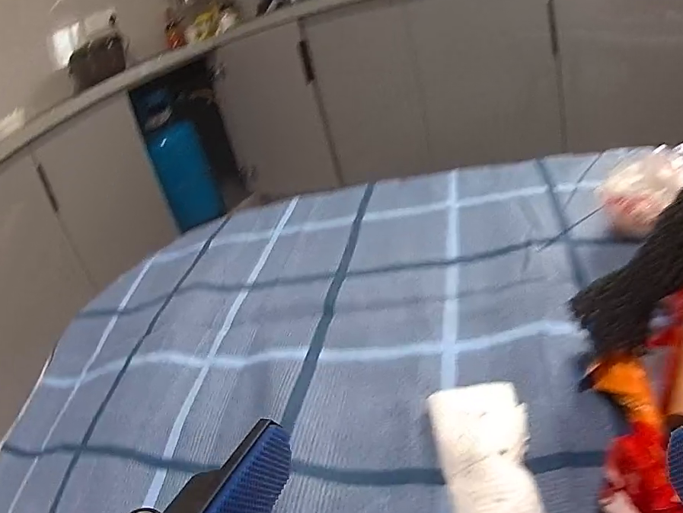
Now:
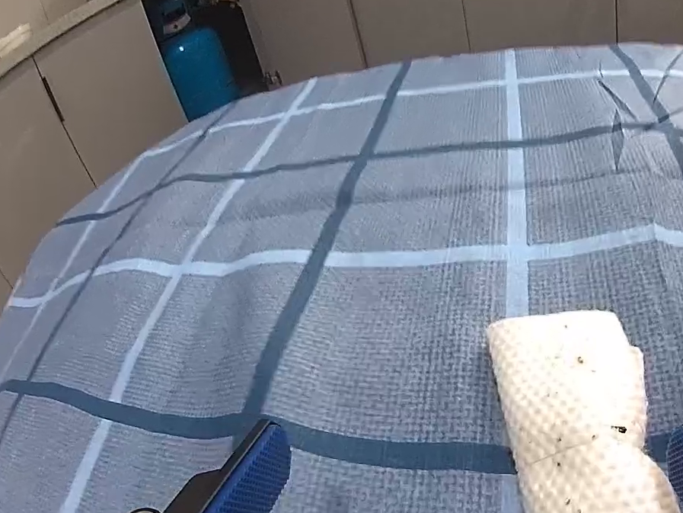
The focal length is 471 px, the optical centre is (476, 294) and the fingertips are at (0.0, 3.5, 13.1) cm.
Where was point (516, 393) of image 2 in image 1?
[443, 436]
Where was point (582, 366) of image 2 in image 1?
[485, 417]
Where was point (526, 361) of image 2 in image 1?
[449, 417]
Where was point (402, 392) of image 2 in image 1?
[376, 440]
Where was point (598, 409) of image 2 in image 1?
[491, 441]
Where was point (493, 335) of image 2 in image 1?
[430, 402]
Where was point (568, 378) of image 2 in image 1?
[474, 425]
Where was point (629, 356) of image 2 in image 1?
[516, 409]
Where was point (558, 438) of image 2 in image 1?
[465, 459]
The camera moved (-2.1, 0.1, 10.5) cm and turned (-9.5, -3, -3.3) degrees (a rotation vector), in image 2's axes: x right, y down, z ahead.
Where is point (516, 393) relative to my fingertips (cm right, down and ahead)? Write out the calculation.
Same point in image 1: (443, 436)
Lens distortion: small
Without the rotation = (443, 436) rotated by (9.5, 3, 3.3) degrees = (463, 353)
Shift in x = 463 - 516 = -53 px
Pixels from centre = 463 - 476 = -13 px
Depth = (focal length * move right - pixels from centre * move ahead) / shift = (471 * (-2.1) - (-13) * 10.5) / (-53) = (-989.1 - (-136.5)) / (-53) = -852.6 / (-53) = 16.1 cm
Right of the camera = (x - centre x) * depth / focal length = (516 - 476) * 16.1 / 471 = 1.4 cm
Down from the camera = (y - centre y) * depth / focal length = (393 - 294) * 16.1 / 471 = 3.4 cm
From the fingertips = (right, down, depth) - fingertips = (1.4, 3.4, 16.1) - (0.0, 3.5, 13.1) = (1.4, -0.1, 3.0) cm
Between the fingers? no
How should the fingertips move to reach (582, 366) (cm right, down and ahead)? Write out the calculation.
Same point in image 1: (485, 417)
Lens distortion: small
Without the rotation = (485, 417) rotated by (9.5, 3, 3.3) degrees = (504, 338)
Shift in x = 504 - 582 = -78 px
Pixels from centre = 504 - 476 = 28 px
Depth = (focal length * move right - pixels from centre * move ahead) / shift = (471 * (-2.1) - 28 * 10.5) / (-78) = (-989.1 - 294) / (-78) = -1283.1 / (-78) = 16.4 cm
Right of the camera = (x - centre x) * depth / focal length = (582 - 476) * 16.4 / 471 = 3.7 cm
Down from the camera = (y - centre y) * depth / focal length = (366 - 294) * 16.4 / 471 = 2.5 cm
From the fingertips = (right, down, depth) - fingertips = (3.7, 2.5, 16.4) - (0.0, 3.5, 13.1) = (3.7, -1.0, 3.3) cm
Between the fingers? no
